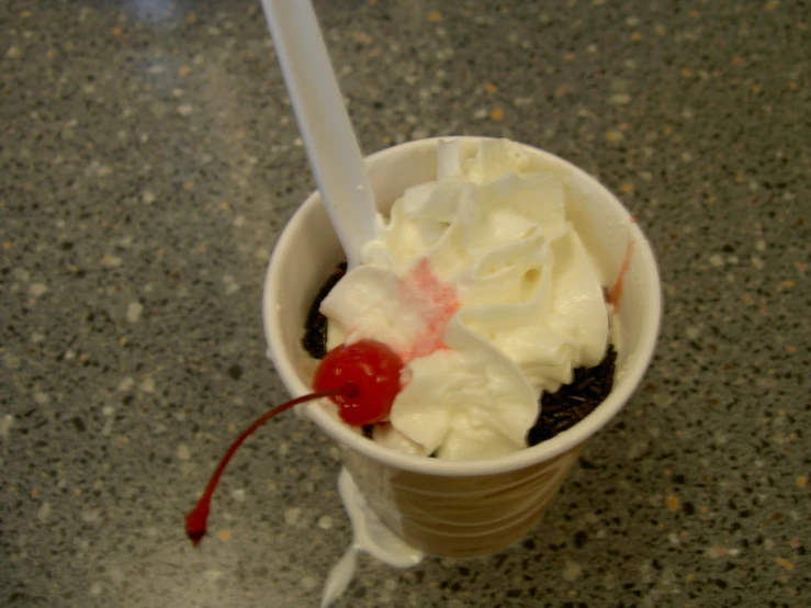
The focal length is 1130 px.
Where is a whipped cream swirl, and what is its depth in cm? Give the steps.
Position in the image: (474, 302)
Edge pixels: (450, 458), (500, 139)
Size in pixels = sqrt((500 - 450)^2 + (458 - 139)^2) = 323 px
Physical size ≈ 7.6 cm
Depth = focal length * physical size / size in pixels = 1130 * 7.6 / 323 = 26.6 cm
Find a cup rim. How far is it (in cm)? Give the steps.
Position in the image: (466, 465)
Edge pixels: (269, 344), (651, 357)
Size in pixels = sqrt((651 - 269)^2 + (357 - 344)^2) = 382 px
Physical size ≈ 8.3 cm
Depth = focal length * physical size / size in pixels = 1130 * 8.3 / 382 = 24.6 cm
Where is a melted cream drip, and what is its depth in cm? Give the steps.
Position in the image: (364, 542)
Edge pixels: (337, 598), (348, 471)
Size in pixels = sqrt((348 - 337)^2 + (598 - 471)^2) = 127 px
Physical size ≈ 3.7 cm
Depth = focal length * physical size / size in pixels = 1130 * 3.7 / 127 = 32.9 cm
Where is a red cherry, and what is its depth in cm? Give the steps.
Position in the image: (335, 382)
Edge pixels: (186, 516), (396, 353)
Size in pixels = sqrt((396 - 186)^2 + (516 - 353)^2) = 266 px
Physical size ≈ 6.0 cm
Depth = focal length * physical size / size in pixels = 1130 * 6.0 / 266 = 25.5 cm
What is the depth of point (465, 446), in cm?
26.0
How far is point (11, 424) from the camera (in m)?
0.347
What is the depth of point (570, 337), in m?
0.265
